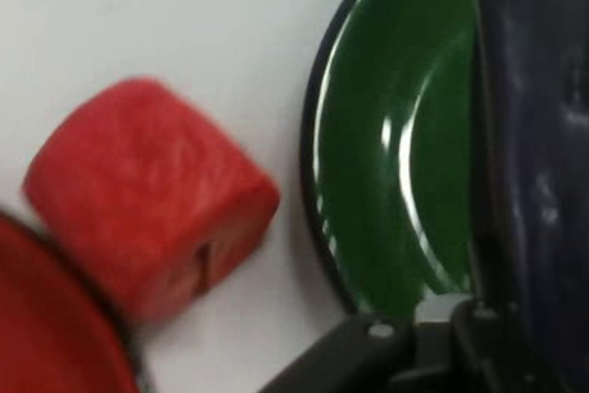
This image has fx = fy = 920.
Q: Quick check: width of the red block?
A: Approximately 7.5 cm
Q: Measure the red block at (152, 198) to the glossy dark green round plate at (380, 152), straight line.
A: Approximately 8.2 cm
